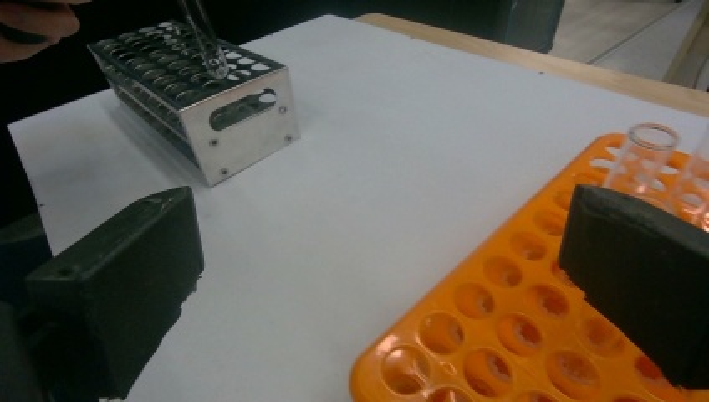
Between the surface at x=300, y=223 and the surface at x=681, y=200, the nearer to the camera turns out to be the surface at x=681, y=200.
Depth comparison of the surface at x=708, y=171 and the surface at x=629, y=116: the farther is the surface at x=629, y=116.
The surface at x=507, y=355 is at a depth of 143 millimeters.
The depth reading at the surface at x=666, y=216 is 66 millimeters.
